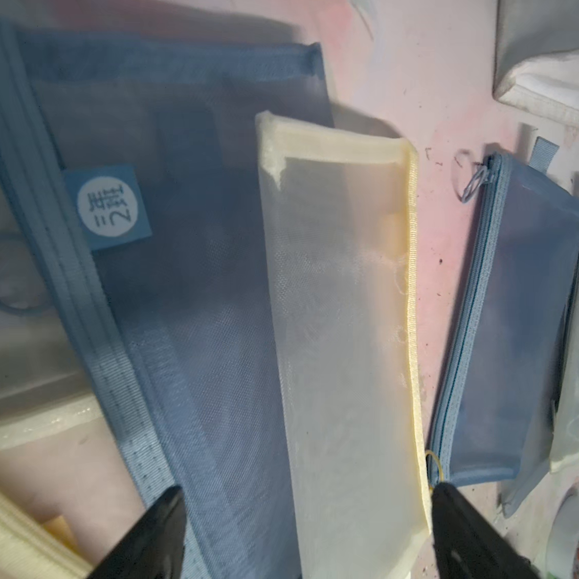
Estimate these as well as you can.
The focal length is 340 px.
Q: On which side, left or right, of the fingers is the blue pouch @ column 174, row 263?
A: For the blue pouch @ column 174, row 263, it's left.
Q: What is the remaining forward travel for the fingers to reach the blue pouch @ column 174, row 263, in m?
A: It's 0.053 m.
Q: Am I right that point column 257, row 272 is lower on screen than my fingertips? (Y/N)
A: N.
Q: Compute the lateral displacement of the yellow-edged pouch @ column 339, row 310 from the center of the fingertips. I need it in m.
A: Should be 0.015 m right.
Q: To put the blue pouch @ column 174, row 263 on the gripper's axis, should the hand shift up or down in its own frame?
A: It's up in the gripper's frame.
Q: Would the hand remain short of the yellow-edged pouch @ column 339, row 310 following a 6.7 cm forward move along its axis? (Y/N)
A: Y
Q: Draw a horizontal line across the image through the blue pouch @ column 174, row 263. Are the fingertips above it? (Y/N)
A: N.
